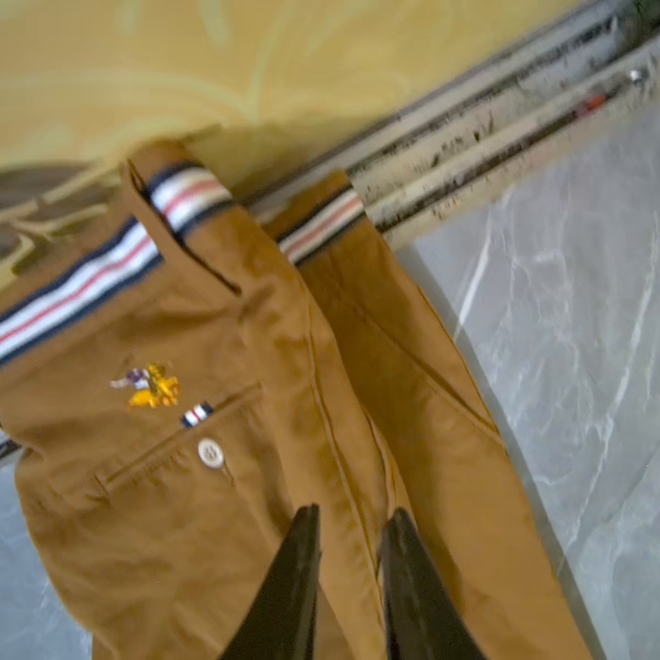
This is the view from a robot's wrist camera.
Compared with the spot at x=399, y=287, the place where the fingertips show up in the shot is lower.
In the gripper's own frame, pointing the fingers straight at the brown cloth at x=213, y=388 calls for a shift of 6.7 cm to the left and 2.5 cm down.
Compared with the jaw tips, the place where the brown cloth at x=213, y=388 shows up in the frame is higher.
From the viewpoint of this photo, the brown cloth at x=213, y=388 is 18.7 cm away.
